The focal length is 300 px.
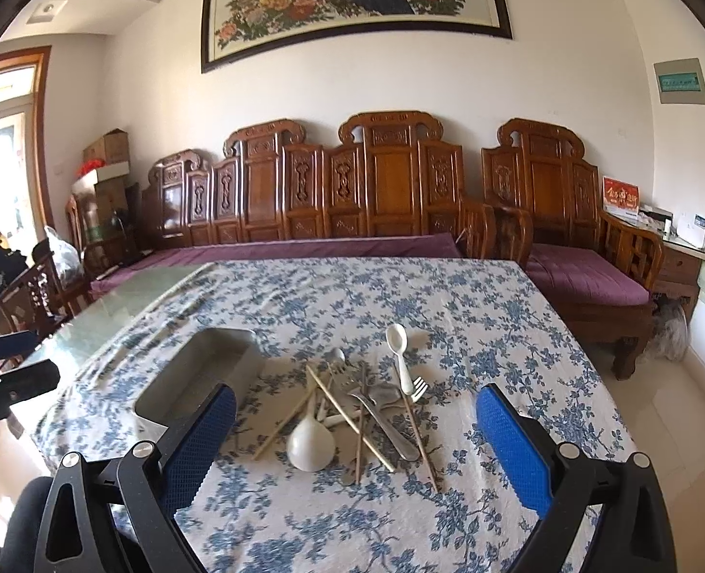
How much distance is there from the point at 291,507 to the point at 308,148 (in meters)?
1.543

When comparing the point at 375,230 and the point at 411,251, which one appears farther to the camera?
the point at 375,230

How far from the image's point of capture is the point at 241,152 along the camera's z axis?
150.8cm

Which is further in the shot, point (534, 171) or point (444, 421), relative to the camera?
point (534, 171)

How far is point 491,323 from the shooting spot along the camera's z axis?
0.503 m

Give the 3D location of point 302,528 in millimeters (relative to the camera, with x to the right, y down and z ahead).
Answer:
(-49, 226, 208)

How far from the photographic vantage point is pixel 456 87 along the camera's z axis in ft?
3.946

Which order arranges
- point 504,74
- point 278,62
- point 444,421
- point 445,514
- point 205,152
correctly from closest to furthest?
1. point 445,514
2. point 444,421
3. point 504,74
4. point 278,62
5. point 205,152

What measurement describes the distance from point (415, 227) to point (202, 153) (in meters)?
1.397

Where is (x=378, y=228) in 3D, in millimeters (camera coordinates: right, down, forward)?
(126, -287, 1447)

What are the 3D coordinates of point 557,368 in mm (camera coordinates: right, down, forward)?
(321, 123, 371)

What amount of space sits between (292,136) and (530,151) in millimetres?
1239

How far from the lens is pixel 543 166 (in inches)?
47.02

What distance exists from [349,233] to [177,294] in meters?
0.939

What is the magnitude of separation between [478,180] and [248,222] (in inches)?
49.75

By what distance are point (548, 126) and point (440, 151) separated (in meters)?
0.632

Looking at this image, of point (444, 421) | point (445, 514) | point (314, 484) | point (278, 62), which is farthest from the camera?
point (278, 62)

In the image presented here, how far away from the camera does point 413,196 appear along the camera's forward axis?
1.384 metres

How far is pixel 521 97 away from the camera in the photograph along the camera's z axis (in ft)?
3.717

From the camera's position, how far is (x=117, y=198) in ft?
5.162

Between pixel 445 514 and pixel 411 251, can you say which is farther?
pixel 411 251

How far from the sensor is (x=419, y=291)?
0.642 m

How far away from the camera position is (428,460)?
273mm
